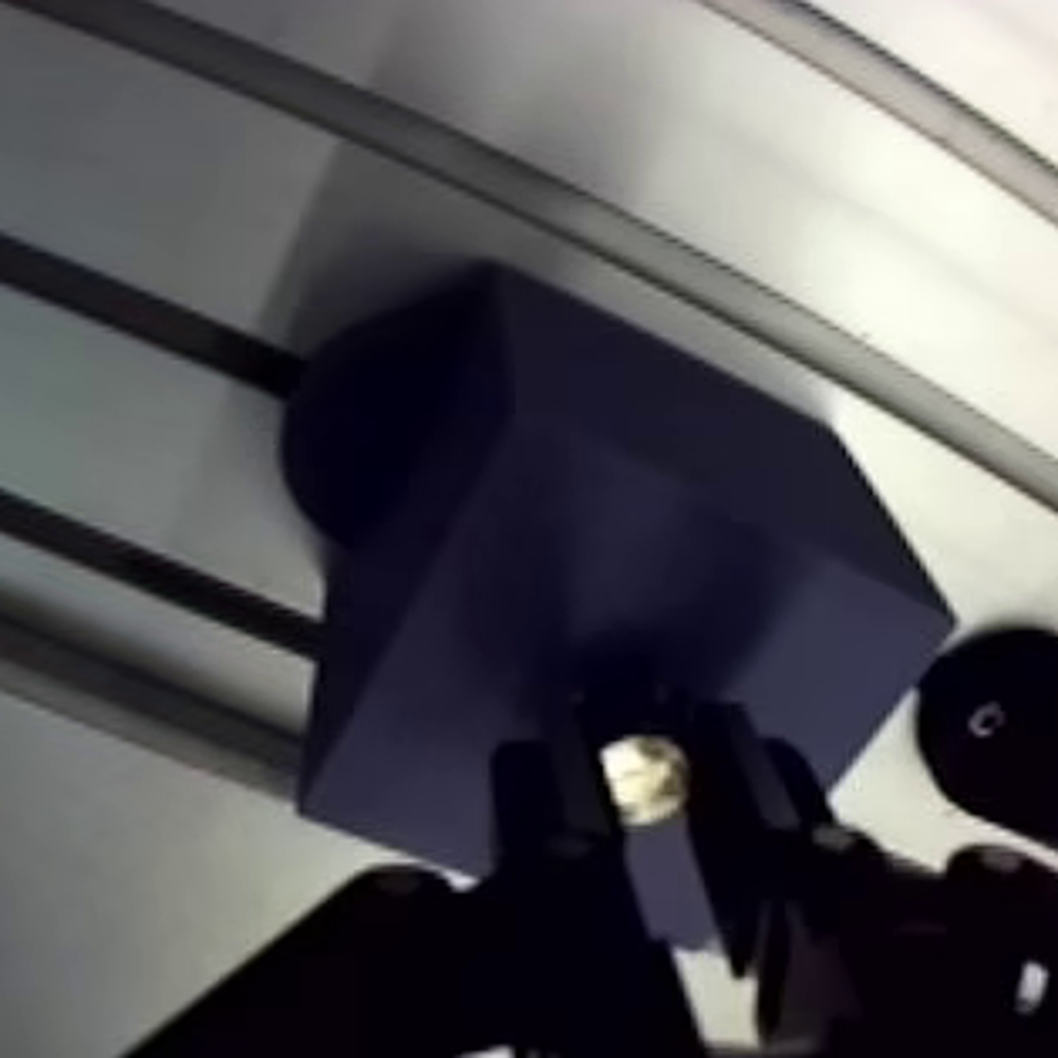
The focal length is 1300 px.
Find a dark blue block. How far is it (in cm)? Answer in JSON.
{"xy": [608, 527], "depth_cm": 17.2}
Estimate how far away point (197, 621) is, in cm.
26.4
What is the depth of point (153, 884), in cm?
28.7
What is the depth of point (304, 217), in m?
0.220
